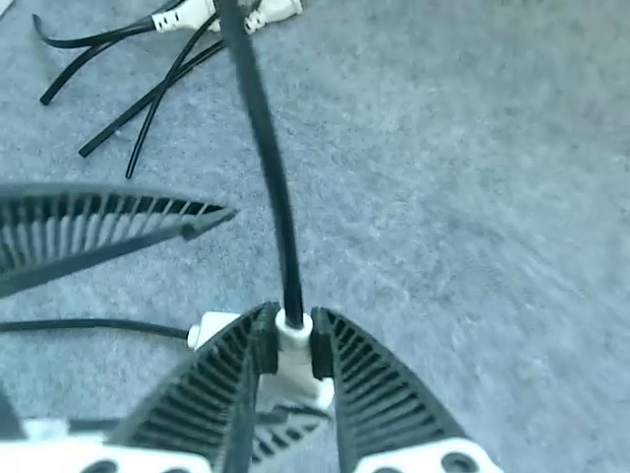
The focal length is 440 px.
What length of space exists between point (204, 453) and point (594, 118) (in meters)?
0.25

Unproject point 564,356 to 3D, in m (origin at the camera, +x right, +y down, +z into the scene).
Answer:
(0.111, 0.055, 0.207)

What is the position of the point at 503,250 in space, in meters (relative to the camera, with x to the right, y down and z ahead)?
(0.089, 0.007, 0.223)

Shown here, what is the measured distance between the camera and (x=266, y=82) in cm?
26.9

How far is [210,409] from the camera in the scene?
8.8cm

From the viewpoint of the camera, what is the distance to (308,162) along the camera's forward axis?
251 millimetres

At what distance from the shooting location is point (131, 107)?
276mm

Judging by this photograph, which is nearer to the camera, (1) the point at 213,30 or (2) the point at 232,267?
(2) the point at 232,267

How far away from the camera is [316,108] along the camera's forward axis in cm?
25.9

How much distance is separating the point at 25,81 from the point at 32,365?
0.18 metres

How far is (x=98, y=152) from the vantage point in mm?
272

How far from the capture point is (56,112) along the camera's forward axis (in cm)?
28.4

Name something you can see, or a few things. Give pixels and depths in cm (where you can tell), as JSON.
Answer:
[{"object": "white plug", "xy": [290, 370], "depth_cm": 13.2}, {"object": "socket", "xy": [209, 328]}]

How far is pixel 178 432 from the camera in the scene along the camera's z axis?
82mm

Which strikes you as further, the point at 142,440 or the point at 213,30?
the point at 213,30

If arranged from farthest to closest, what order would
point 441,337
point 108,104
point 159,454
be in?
point 108,104 → point 441,337 → point 159,454

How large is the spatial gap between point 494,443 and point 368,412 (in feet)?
0.47

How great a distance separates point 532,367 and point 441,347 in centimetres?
4.1
